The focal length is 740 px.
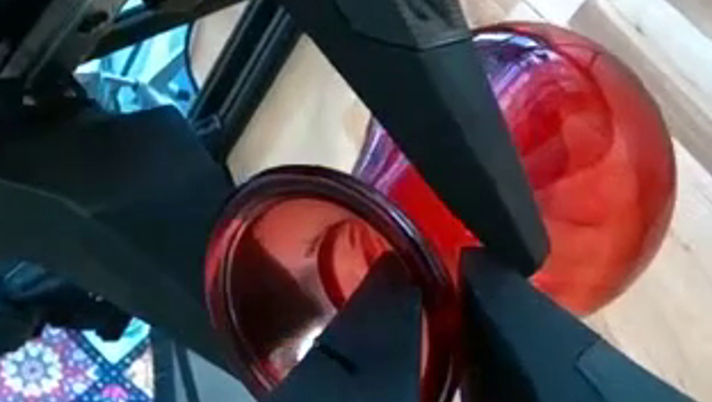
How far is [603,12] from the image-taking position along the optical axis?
396mm

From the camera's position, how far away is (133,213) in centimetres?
12.8

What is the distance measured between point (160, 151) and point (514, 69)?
0.071 meters

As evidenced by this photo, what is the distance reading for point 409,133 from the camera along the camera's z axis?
0.337 feet

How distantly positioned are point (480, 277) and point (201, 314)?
5.3 centimetres

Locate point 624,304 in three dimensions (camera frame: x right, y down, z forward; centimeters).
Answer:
(13.3, 5.1, 36.8)

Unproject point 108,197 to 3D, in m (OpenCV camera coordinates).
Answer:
(-0.042, -0.001, 0.127)

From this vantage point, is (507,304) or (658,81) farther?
(658,81)

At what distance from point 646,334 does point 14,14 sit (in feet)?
1.048

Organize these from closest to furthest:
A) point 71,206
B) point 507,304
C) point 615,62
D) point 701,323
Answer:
1. point 507,304
2. point 71,206
3. point 615,62
4. point 701,323

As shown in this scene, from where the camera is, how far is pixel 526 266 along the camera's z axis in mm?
107

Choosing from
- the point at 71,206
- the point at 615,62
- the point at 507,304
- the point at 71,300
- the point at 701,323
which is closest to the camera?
the point at 507,304

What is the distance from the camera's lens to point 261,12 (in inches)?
25.65

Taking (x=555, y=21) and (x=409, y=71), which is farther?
(x=555, y=21)

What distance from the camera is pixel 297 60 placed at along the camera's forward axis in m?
0.632

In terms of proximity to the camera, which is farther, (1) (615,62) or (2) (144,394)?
(2) (144,394)

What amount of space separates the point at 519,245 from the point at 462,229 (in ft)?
0.041

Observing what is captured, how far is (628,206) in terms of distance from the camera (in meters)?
0.140

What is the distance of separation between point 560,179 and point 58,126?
0.302ft

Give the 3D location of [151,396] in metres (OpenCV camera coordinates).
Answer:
(-0.637, 0.606, 2.359)

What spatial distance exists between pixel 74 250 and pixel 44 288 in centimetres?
69.6

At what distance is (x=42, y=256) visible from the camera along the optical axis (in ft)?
0.416

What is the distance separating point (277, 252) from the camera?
0.380ft
